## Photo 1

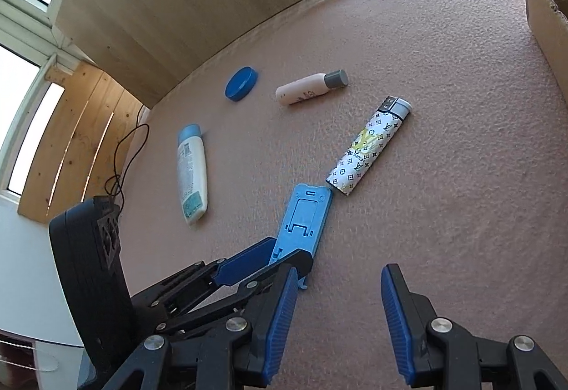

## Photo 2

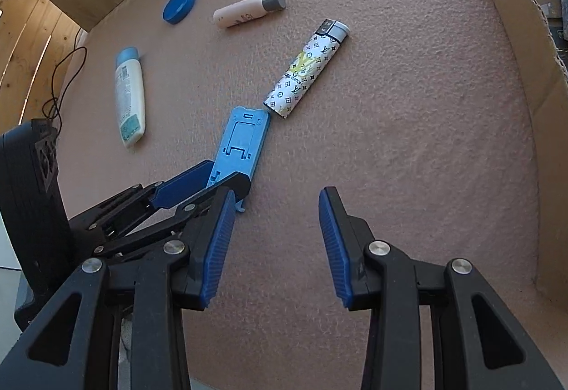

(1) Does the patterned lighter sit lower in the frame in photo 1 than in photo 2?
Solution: Yes.
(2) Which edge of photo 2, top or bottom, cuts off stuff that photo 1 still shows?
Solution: Top.
